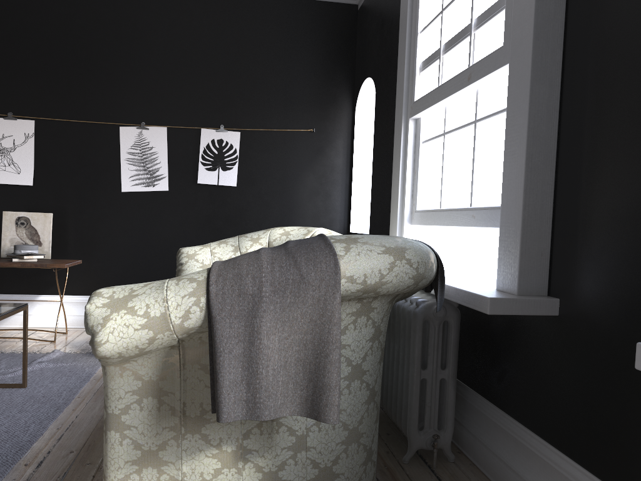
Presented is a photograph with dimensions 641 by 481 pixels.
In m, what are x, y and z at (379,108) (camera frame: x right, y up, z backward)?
(0.52, 1.28, -4.98)

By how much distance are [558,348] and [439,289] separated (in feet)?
1.69

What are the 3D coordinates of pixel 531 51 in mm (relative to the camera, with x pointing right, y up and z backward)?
(832, 790, -2186)

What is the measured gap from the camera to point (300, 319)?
1.67m

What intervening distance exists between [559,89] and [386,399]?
186 cm

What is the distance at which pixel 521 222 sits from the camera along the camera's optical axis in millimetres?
2219

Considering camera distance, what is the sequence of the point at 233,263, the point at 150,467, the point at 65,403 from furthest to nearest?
the point at 65,403 > the point at 150,467 > the point at 233,263

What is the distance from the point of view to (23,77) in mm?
5465

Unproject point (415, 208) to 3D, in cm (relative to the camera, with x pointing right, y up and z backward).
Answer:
(64, 29, -374)

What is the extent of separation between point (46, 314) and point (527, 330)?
16.0 ft

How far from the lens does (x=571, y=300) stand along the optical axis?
210 centimetres

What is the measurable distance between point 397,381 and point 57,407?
2.02 m

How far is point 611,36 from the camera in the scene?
1933 mm

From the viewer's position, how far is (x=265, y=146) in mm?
5884

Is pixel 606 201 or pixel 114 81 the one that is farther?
pixel 114 81

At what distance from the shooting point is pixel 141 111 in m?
5.66

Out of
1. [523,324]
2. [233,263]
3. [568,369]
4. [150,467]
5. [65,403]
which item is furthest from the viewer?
[65,403]

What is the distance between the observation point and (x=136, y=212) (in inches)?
225

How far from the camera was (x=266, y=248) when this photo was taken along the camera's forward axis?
69.7 inches

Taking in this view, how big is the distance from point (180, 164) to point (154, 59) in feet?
3.57

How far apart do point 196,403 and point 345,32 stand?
5057mm

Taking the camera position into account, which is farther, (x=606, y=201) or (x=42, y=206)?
(x=42, y=206)
